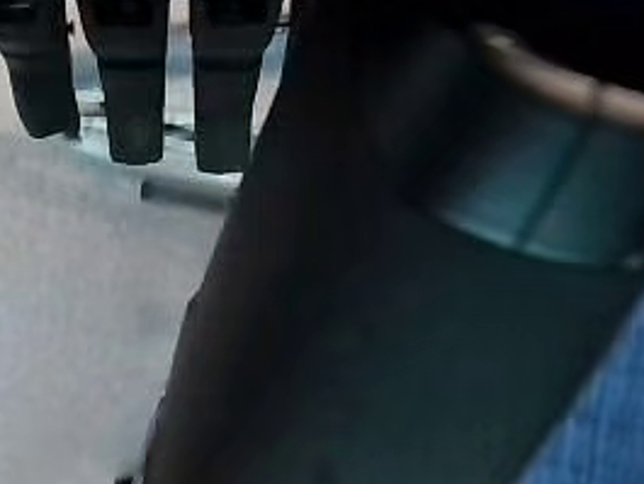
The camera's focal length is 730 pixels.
Question: What's the depth to the spot at pixel x=543, y=120? In centimeters, please.
Answer: 5.0 cm from the camera.

Question: Measure how far the spot at pixel x=42, y=125 and the spot at pixel x=443, y=439 are from each other. In centimeters, please.
Answer: Around 13.4 cm, point to point.

Question: More than 7.2 cm between the camera and the spot at pixel x=579, y=268?
Answer: No

